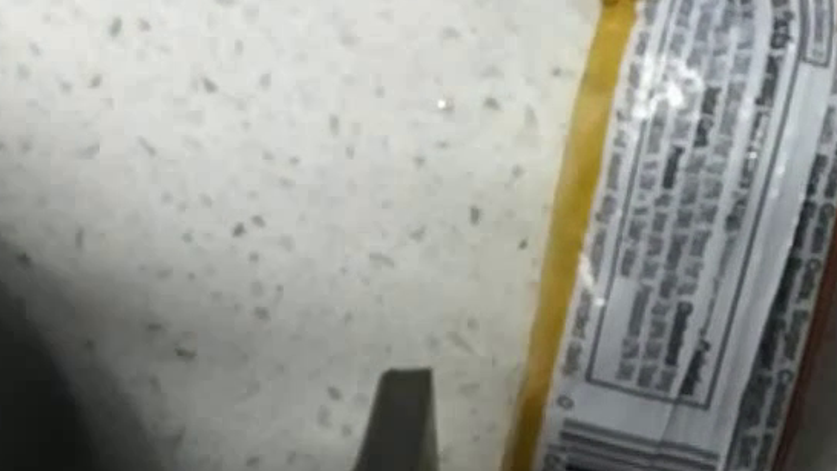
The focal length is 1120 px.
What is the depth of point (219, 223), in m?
0.182
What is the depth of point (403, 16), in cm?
17.4
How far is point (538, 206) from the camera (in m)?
0.181
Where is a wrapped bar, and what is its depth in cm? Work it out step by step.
Position in the image: (692, 263)
Endpoints: (541, 269), (821, 324)
Size in pixels = sqrt((821 - 541)^2 + (324 - 269)^2) = 285 px
Physical size ≈ 4.1 cm
Depth = focal length * physical size / size in pixels = 1120 * 4.1 / 285 = 16.1 cm
